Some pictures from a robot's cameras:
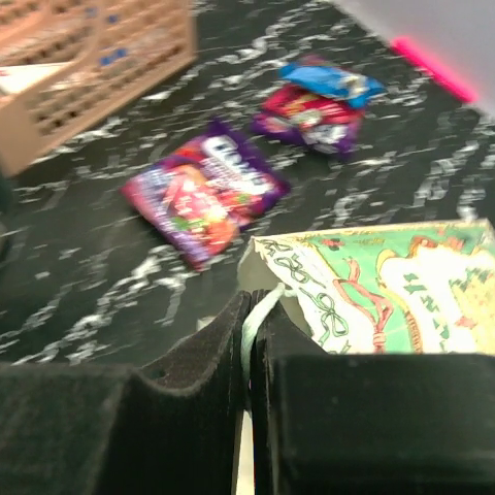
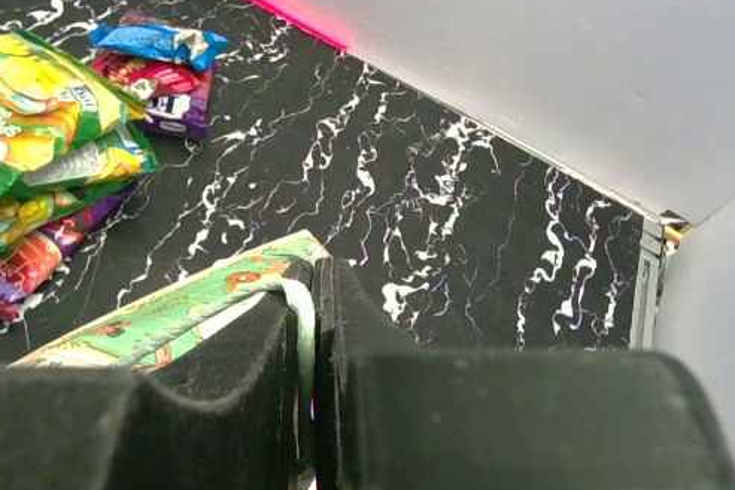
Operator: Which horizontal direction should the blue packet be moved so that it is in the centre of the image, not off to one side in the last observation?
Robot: right
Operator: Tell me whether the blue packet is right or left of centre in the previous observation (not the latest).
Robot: right
